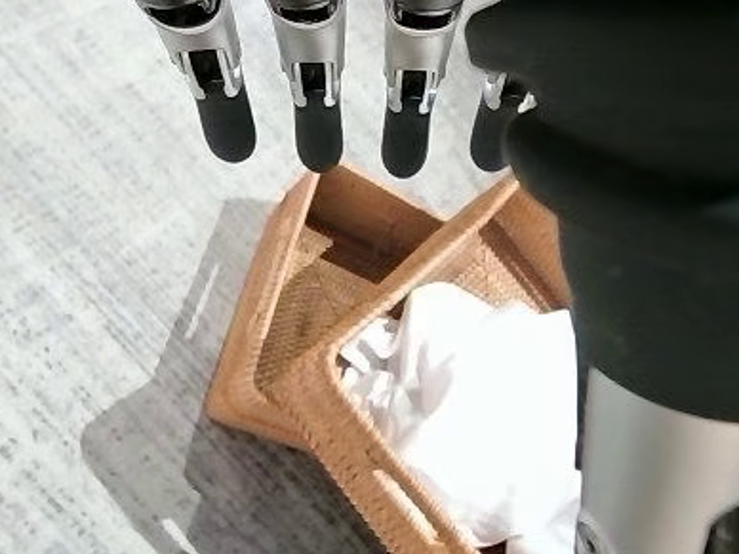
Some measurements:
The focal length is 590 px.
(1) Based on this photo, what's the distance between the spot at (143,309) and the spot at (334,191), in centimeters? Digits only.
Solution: 23.2
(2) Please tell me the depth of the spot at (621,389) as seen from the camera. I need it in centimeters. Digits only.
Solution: 7.4
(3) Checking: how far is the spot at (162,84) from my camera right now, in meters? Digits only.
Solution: 0.664
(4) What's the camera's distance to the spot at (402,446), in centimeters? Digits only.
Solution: 46.3
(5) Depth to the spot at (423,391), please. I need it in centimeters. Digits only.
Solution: 49.4
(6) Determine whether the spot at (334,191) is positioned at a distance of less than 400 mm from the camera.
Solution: No
